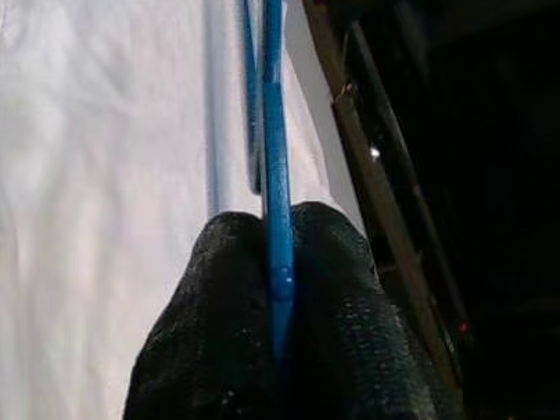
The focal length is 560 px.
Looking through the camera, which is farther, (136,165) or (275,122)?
(136,165)

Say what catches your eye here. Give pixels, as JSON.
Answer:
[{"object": "blue bar", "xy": [269, 57]}]

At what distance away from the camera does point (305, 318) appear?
0.07 m

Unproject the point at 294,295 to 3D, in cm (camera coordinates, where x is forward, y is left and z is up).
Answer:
(7.3, -0.2, -1.1)

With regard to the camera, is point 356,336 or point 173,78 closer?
point 356,336

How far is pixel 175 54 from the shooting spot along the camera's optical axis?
0.40 meters

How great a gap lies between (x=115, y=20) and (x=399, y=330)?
1.035 ft

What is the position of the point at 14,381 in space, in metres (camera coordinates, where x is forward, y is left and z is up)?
(0.185, 0.090, -0.058)

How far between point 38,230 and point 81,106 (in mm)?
81

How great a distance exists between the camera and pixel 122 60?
32.5cm

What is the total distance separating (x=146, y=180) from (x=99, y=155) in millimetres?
41

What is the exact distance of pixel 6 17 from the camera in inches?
9.24

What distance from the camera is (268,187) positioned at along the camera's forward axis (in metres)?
0.08

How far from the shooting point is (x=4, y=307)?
0.19 m

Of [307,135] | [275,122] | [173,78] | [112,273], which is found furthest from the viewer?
[307,135]

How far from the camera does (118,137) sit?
29.8 cm

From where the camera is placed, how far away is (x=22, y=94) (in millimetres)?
232
